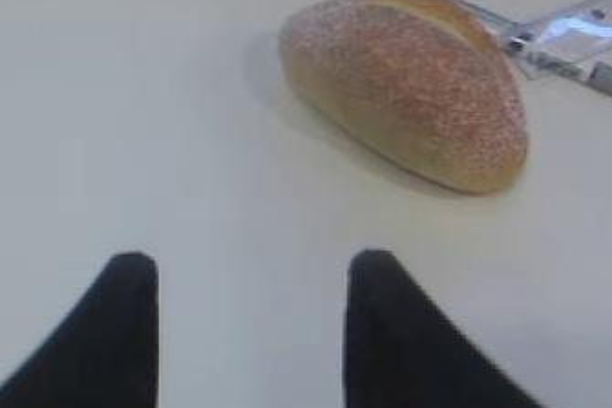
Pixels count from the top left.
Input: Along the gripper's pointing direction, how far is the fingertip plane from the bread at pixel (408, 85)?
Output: 23 centimeters.
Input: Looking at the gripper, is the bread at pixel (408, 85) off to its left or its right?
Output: Right.
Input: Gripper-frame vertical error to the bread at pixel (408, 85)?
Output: Down: 6 centimeters.
